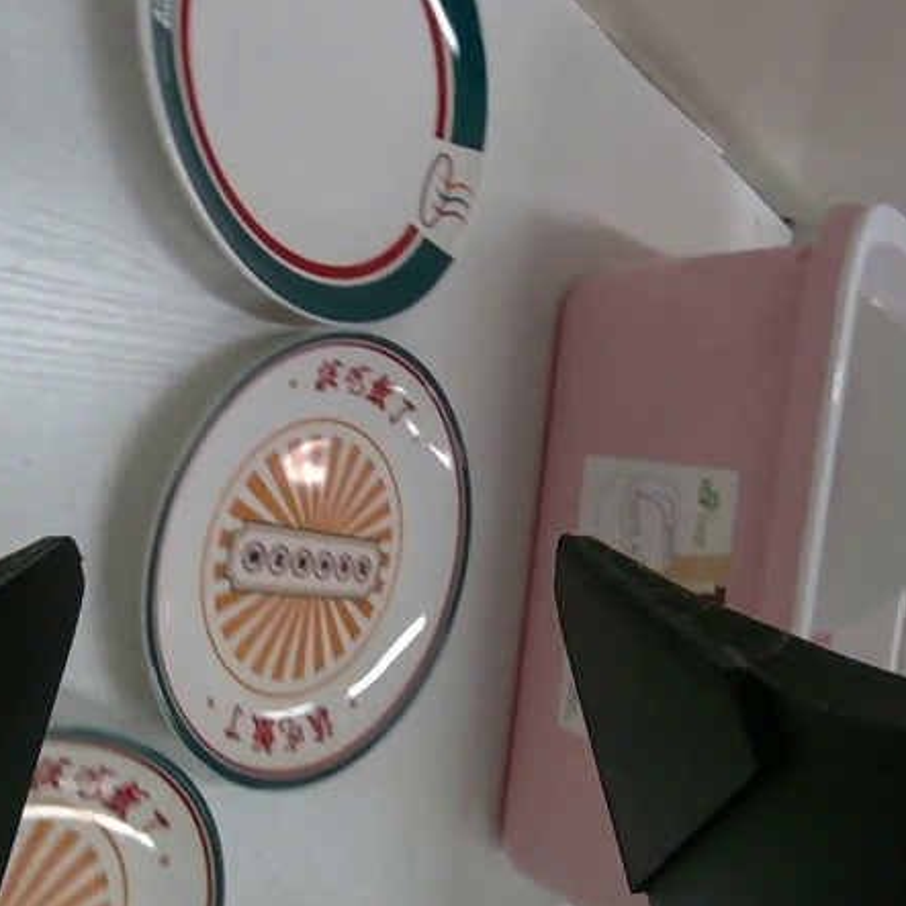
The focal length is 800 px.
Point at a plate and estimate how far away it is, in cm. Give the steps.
Pixel: (311, 545)
Endpoints: (252, 783), (363, 337)
Span in pixels = √((363 - 252)² + (783 - 337)²) = 460 px
Physical span ≈ 17.2 cm
Depth = focal length · physical span / span in pixels = 800 · 17.2 / 460 = 29.9 cm
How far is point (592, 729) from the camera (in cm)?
13.0
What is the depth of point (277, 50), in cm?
27.3
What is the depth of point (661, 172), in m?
0.525
